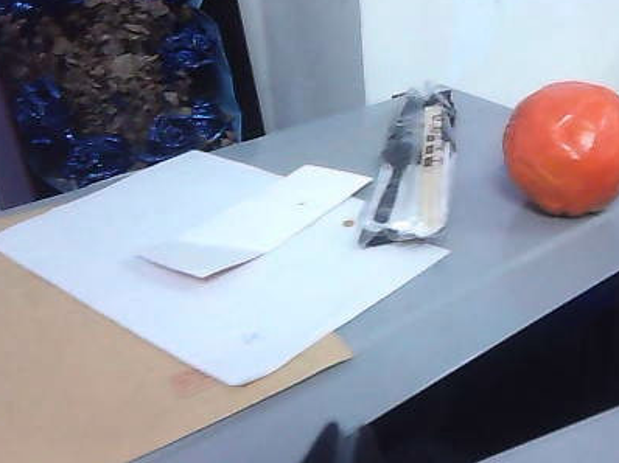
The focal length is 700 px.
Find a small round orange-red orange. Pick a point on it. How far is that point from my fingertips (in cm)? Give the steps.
Where the fingertips would meet: at (346, 436), depth ≈ 9.5 cm
Small round orange-red orange: at (573, 146), depth ≈ 36.7 cm
Ahead = object depth - fingertip depth = 36.7 - 9.5 = 27.2 cm
Right of the fingertips ≈ 9.1 cm
Down from the fingertips ≈ -4.2 cm
Straight-line distance = √(ahead² + right² + down²) = √(27.2² + 9.1² + (-4.2)²) = 29.0 cm
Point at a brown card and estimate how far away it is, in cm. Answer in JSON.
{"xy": [45, 403], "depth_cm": 27.4}
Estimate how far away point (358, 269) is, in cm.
35.4
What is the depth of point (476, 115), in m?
0.553
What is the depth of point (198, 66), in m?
0.638
